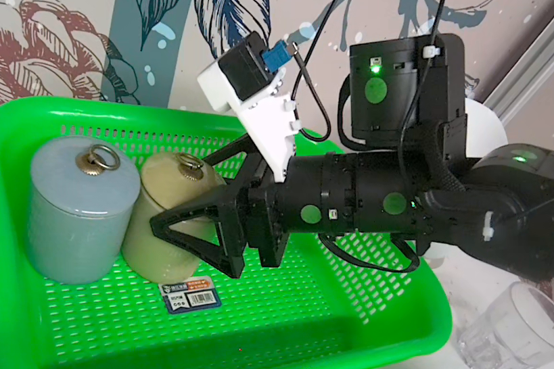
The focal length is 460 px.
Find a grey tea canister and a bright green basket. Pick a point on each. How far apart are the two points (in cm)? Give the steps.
Grey tea canister: at (82, 174), depth ≈ 33.5 cm
Bright green basket: at (114, 368), depth ≈ 35.3 cm
Gap in the image plane ≈ 13.9 cm
Depth gap = 35.3 − 33.5 = 1.8 cm
Total distance = √(gap in the image plane² + depth gap²) = √(13.9² + 1.8²) = 14.0 cm
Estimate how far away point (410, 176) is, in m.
0.305
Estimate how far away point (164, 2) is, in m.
0.510
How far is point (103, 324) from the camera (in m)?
0.373
